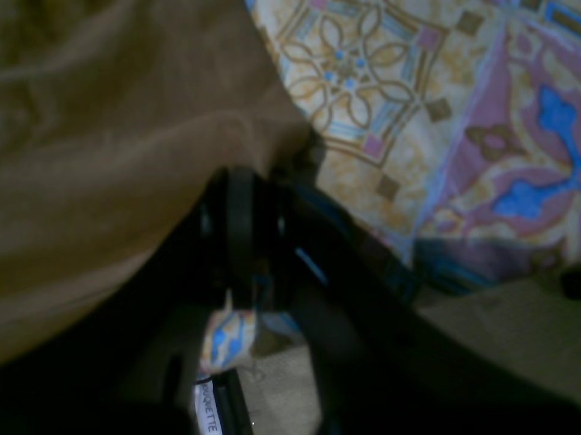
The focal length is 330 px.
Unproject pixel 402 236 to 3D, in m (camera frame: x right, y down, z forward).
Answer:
(0.040, 0.007, 0.126)

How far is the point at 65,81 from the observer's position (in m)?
0.126

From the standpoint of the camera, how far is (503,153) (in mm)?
126

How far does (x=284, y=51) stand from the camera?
132mm

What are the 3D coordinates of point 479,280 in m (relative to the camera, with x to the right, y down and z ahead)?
(0.066, 0.022, 0.124)

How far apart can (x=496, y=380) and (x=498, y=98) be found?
11.0 cm

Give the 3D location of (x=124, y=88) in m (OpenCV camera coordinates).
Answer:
(-0.067, -0.052, 0.127)

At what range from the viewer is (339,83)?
0.427ft

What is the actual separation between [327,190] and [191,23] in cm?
8.4

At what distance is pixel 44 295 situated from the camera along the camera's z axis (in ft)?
0.409

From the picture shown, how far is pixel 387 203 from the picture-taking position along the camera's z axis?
5.00 inches

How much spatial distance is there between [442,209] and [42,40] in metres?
0.176

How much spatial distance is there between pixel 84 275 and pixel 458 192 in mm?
146

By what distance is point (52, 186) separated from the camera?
0.124 meters

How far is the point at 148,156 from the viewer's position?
0.123 metres

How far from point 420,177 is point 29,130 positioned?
0.157 m

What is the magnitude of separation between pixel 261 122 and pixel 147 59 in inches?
2.17

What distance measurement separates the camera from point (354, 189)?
128 millimetres
